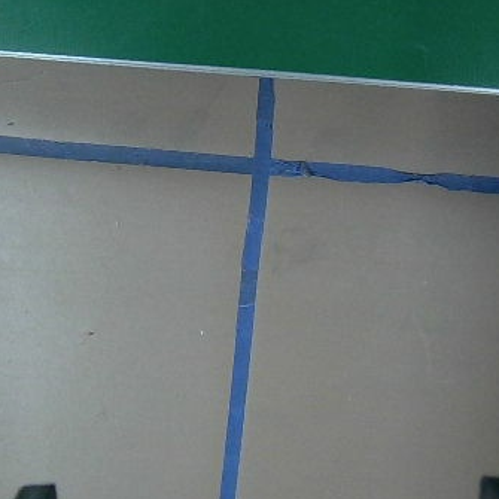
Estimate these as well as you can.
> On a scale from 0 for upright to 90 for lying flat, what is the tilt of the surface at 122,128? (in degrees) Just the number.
90
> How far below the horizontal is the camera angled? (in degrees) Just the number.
78
